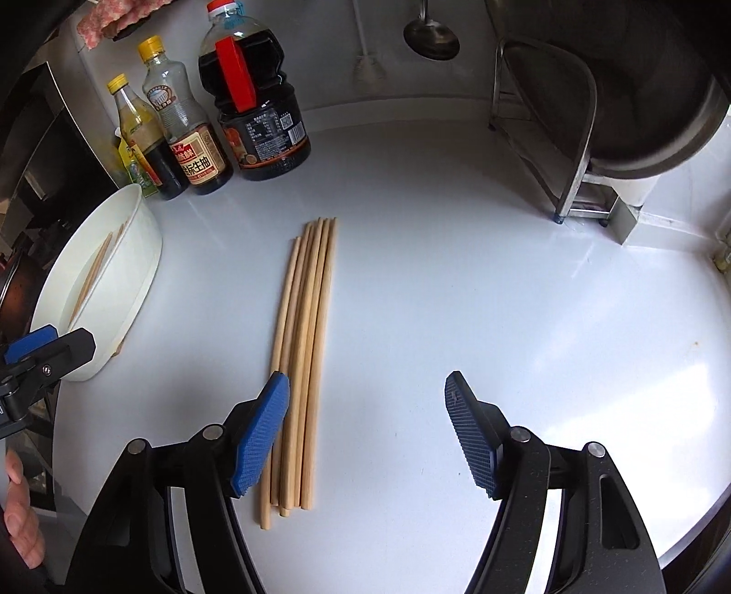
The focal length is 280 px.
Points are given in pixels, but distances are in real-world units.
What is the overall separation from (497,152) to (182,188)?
0.477 m

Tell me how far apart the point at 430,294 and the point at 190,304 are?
0.726ft

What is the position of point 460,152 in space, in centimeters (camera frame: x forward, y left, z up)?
(29.8, -11.6, 19.8)

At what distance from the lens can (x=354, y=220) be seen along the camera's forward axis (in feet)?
0.837

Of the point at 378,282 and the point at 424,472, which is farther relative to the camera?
the point at 378,282

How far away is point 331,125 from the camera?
14.43 inches

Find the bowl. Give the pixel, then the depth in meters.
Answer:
[137,274], 0.222 meters

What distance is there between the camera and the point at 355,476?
152 millimetres

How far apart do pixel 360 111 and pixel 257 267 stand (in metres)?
0.296

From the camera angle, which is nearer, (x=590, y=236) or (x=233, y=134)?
(x=590, y=236)

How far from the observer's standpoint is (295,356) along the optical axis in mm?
189

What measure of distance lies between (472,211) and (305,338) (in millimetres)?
191

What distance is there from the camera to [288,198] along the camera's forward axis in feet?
0.948

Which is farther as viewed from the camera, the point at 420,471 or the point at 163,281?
the point at 163,281

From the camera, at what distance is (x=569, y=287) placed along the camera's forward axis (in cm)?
19.3

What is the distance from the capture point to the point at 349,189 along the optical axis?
0.919ft

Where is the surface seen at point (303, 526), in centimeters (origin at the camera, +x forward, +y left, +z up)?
(13.7, 4.1, -13.7)

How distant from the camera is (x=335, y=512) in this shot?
0.463 feet
